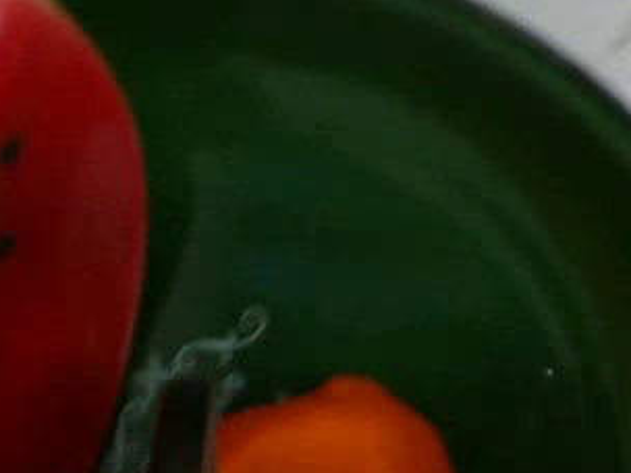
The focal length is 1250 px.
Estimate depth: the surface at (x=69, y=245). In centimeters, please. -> 22.3 cm
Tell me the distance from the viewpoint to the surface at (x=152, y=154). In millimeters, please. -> 263 mm
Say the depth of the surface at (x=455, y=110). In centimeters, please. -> 25.1 cm
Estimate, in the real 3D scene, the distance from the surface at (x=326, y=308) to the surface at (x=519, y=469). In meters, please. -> 0.051 m
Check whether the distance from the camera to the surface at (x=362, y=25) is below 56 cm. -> Yes
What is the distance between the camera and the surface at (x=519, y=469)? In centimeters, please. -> 25.7 cm
